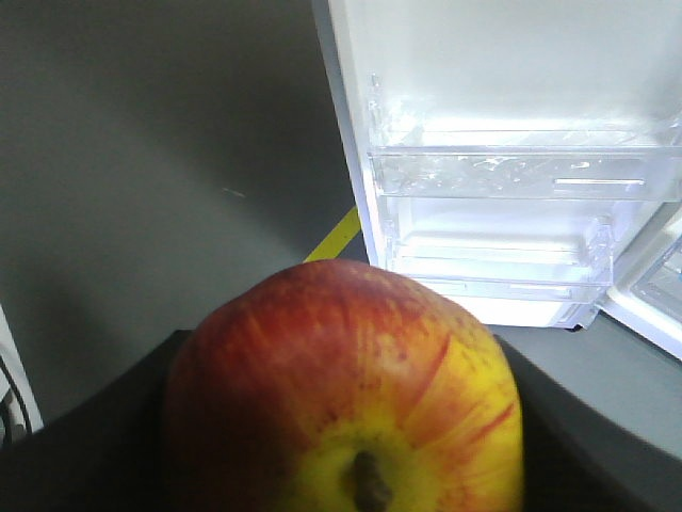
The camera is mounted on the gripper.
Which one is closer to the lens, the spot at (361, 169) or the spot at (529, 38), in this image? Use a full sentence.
Of the spot at (361, 169) and the spot at (529, 38), the shallower in depth is the spot at (529, 38).
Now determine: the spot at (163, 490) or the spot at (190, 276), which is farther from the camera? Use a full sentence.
For the spot at (163, 490) versus the spot at (190, 276), the deeper object is the spot at (190, 276).
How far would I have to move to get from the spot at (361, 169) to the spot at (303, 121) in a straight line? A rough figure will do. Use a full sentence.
The straight-line distance between the spot at (361, 169) and the spot at (303, 121) is 96 cm.
